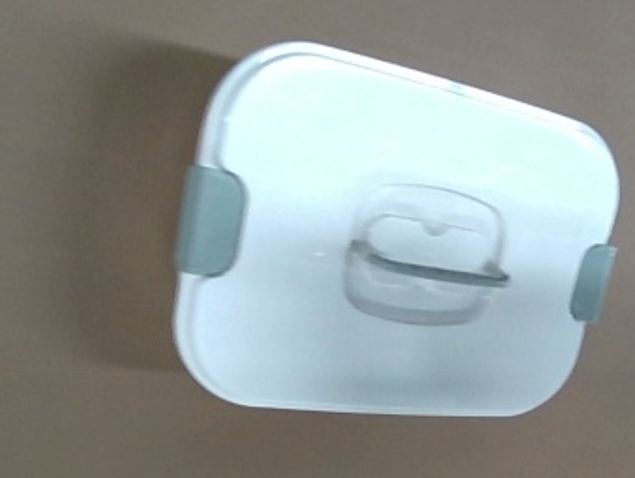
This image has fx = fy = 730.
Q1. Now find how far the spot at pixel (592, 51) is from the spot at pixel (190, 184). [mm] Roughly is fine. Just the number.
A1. 452

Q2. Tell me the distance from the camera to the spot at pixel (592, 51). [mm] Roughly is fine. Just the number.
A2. 704

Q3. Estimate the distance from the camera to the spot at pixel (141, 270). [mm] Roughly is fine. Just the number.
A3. 598

